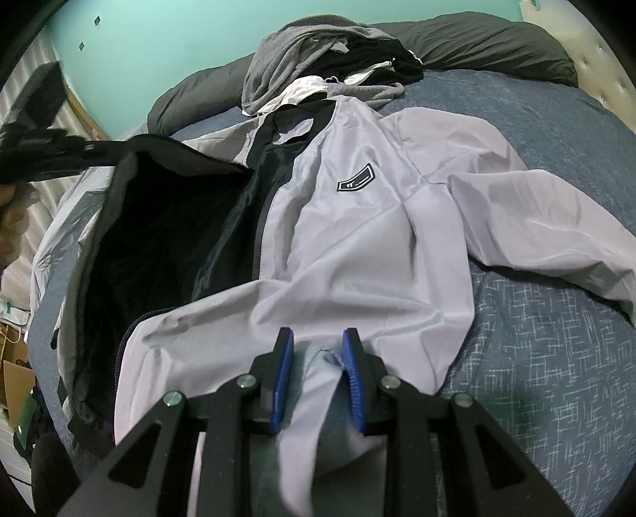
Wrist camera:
Question: Compute the depth of point (435, 76) in camera coordinates.
Answer: 46.8 cm.

Question: How much distance separates the camera from point (445, 362)?
Answer: 12.8 cm.

Question: For point (484, 198) and point (202, 361), which is farther from the camera?
Answer: Point (484, 198).

